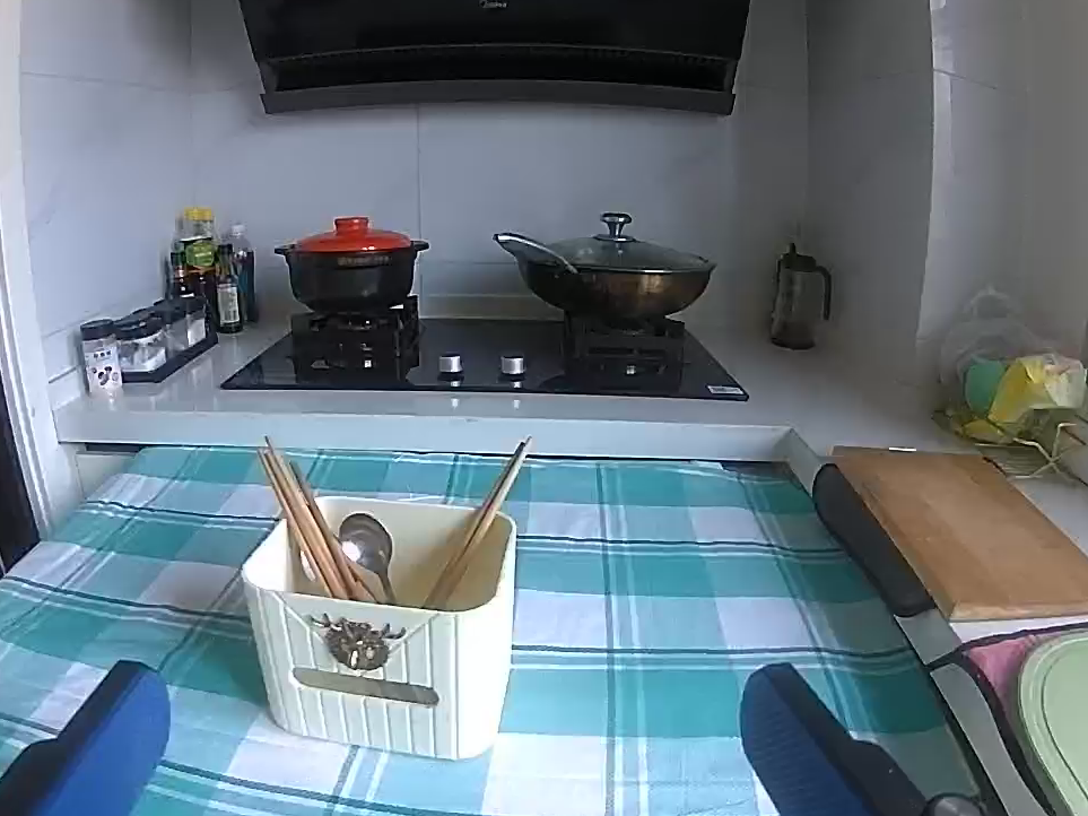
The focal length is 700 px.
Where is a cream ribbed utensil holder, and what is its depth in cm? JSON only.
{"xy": [382, 649], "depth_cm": 39.7}
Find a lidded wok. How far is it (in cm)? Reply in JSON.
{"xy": [611, 275], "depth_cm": 94.1}
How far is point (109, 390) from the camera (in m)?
0.96
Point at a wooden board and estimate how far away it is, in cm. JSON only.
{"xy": [972, 526], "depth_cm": 52.0}
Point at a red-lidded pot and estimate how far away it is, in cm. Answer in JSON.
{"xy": [354, 267], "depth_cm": 104.4}
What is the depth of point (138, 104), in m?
1.05
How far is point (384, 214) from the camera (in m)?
1.32
